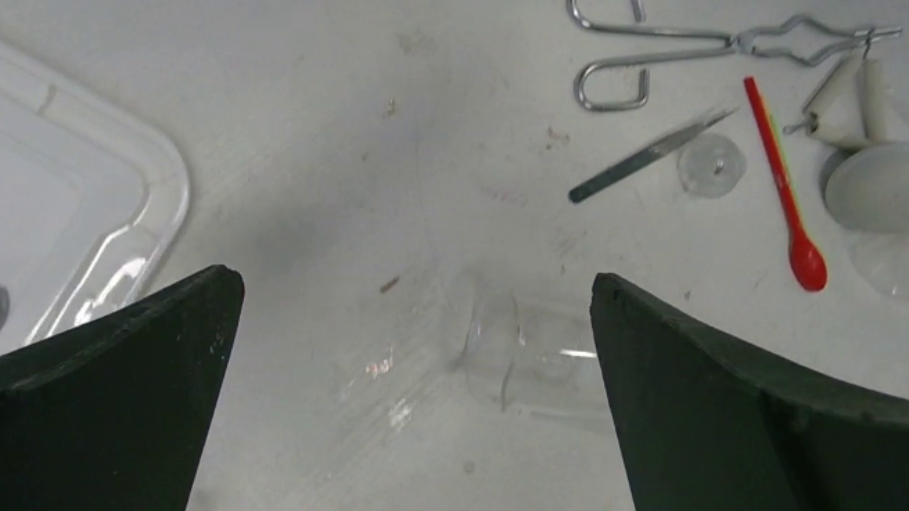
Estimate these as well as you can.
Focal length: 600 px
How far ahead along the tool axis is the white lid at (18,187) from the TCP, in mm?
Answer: 94 mm.
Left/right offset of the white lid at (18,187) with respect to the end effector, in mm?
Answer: 182 mm left.
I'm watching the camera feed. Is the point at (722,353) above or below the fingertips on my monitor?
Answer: Below.
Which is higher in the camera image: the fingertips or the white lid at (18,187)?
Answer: The white lid at (18,187).
